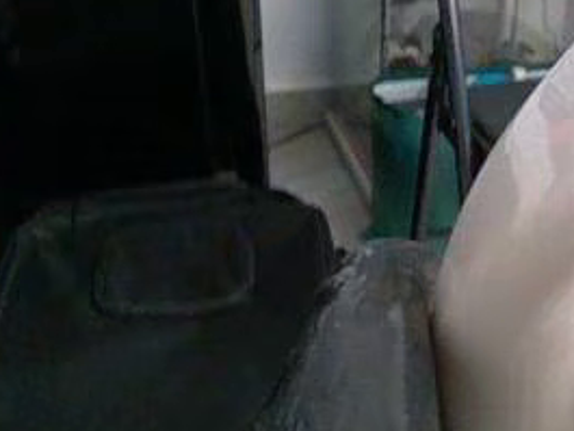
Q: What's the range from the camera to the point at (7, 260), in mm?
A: It's roughly 1073 mm from the lens.
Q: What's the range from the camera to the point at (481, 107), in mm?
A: It's roughly 973 mm from the lens.
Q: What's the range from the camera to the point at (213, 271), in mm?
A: It's roughly 1032 mm from the lens.
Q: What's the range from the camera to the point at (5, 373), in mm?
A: It's roughly 905 mm from the lens.
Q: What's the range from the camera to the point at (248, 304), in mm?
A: It's roughly 971 mm from the lens.
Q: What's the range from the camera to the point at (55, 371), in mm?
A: It's roughly 904 mm from the lens.
